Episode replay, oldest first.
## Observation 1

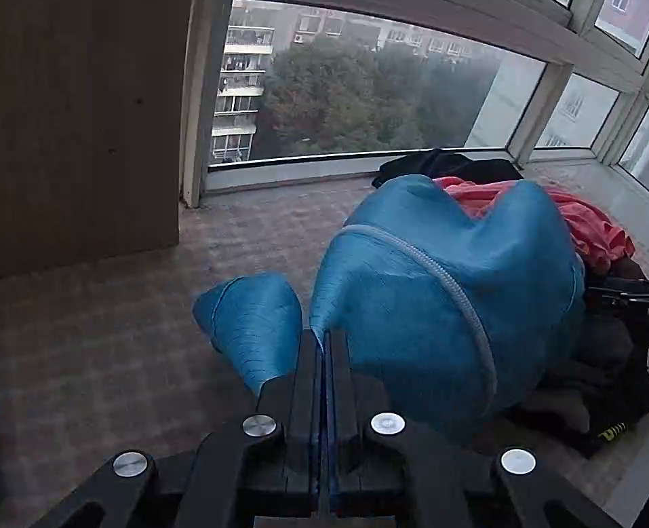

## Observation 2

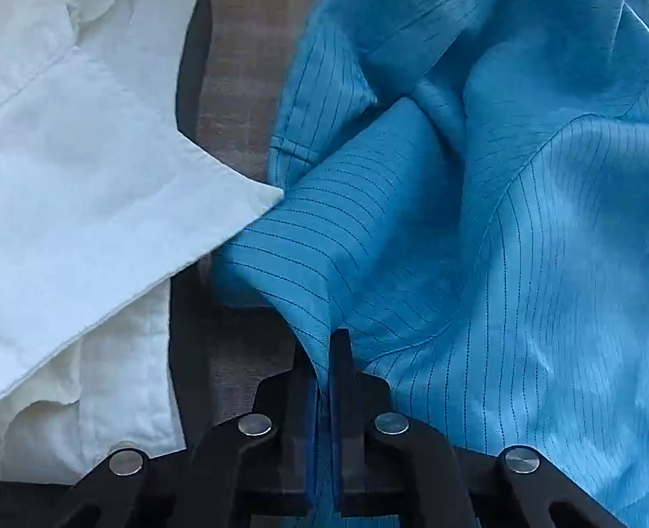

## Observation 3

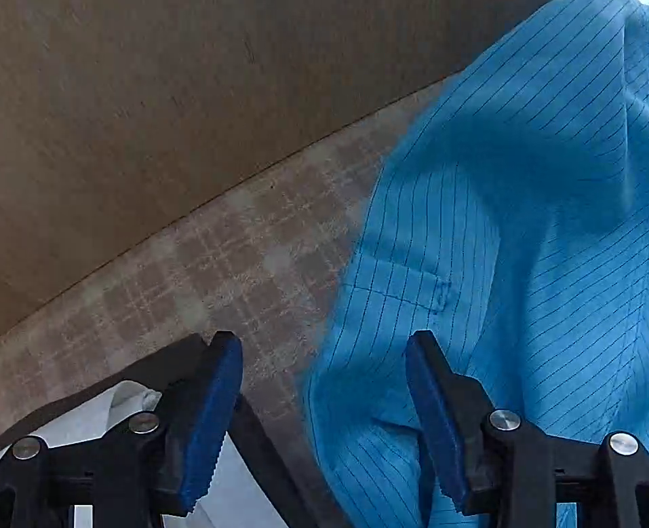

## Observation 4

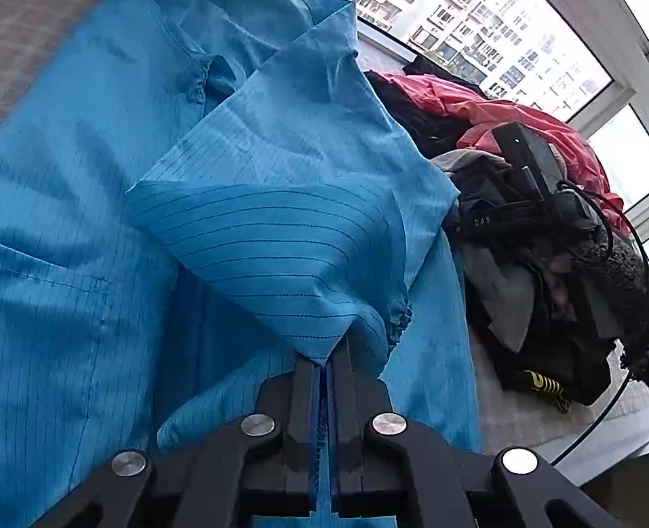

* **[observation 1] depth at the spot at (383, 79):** 68.8 centimetres
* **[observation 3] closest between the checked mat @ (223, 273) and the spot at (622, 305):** the spot at (622, 305)
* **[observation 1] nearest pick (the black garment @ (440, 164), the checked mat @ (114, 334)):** the checked mat
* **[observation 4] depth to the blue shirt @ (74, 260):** 20.8 centimetres
